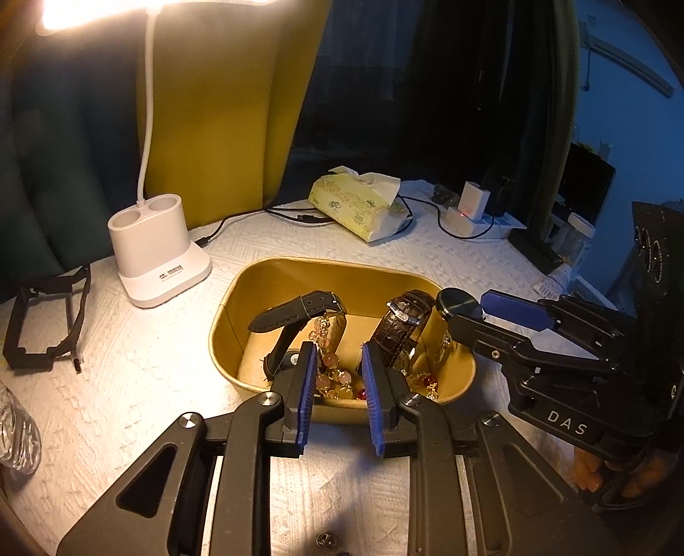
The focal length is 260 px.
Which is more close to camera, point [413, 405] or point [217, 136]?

Point [413, 405]

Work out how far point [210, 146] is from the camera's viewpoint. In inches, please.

10.5 in

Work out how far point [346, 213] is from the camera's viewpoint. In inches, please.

13.3 in

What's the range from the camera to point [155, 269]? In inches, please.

9.3 in

